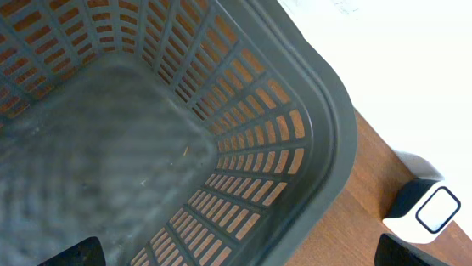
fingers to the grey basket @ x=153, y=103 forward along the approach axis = 33.5 cm
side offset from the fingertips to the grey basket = Left 13.4 cm
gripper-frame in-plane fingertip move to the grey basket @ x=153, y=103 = Left 13.4 cm, then down 4.2 cm
